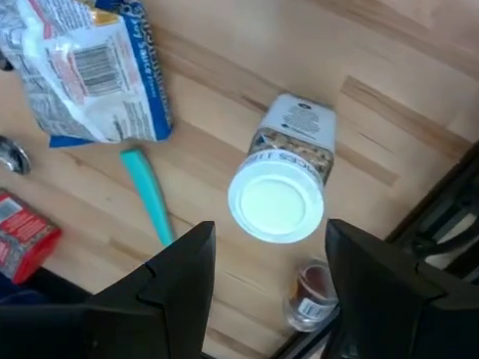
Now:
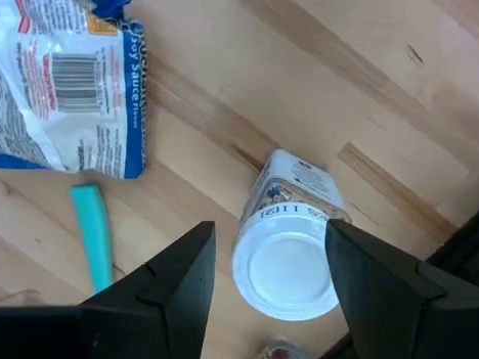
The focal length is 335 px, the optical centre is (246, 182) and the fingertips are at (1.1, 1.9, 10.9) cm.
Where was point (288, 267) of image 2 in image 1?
[272, 202]
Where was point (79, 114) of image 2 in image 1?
[106, 95]
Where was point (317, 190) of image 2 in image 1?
[305, 132]
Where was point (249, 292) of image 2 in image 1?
[245, 223]
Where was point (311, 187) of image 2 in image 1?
[299, 130]
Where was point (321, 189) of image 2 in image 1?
[310, 130]
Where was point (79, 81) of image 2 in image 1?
[99, 68]
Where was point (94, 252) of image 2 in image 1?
[150, 203]
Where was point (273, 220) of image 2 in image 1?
[253, 167]
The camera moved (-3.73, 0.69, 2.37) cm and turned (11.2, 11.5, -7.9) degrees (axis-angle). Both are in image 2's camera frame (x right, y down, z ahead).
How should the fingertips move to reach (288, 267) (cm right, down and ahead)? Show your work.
Match in image 1: (272, 202)
Lens distortion: small
With the camera's turn undone = (272, 202) rotated by (-11.2, -11.5, 7.9) degrees = (196, 268)
Parallax in x = 196 - 288 = -92 px
Pixels from centre = 196 - 246 = -50 px
Depth = (focal length · move right - pixels from centre · move ahead) / parallax = (335 · (-3.73) - (-50) · 2.37) / (-92) = (-1249.55 - (-118.5)) / (-92) = -1131.05 / (-92) = 12.3 cm
Right of the camera = (x - centre x) · depth / focal length = (288 - 246) · 12.3 / 335 = 1.5 cm
Down from the camera = (y - centre y) · depth / focal length = (267 - 182) · 12.3 / 335 = 3.1 cm
Offset = (right, down, depth) - fingertips = (1.5, 3.1, 12.3) - (1.1, 1.9, 10.9) = (0.4, 1.2, 1.4) cm
Is that point where the fingertips would close? maybe
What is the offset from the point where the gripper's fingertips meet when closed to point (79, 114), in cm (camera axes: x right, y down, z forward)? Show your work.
Match in image 1: (106, 95)
Lens distortion: small
With the camera's turn undone = (106, 95) rotated by (-11.2, -11.5, 7.9) degrees = (37, 132)
Parallax in x = 37 - 79 = -42 px
Pixels from centre = 37 - 246 = -209 px
Depth = (focal length · move right - pixels from centre · move ahead) / parallax = (335 · (-3.73) - (-209) · 2.37) / (-42) = (-1249.55 - (-495.33)) / (-42) = -754.22 / (-42) = 18.0 cm
Right of the camera = (x - centre x) · depth / focal length = (79 - 246) · 18.0 / 335 = -9.0 cm
Down from the camera = (y - centre y) · depth / focal length = (114 - 182) · 18.0 / 335 = -3.7 cm
Offset = (right, down, depth) - fingertips = (-9.0, -3.7, 18.0) - (1.1, 1.9, 10.9) = (-10.1, -5.6, 7.1) cm
Is that point where the fingertips would close? no
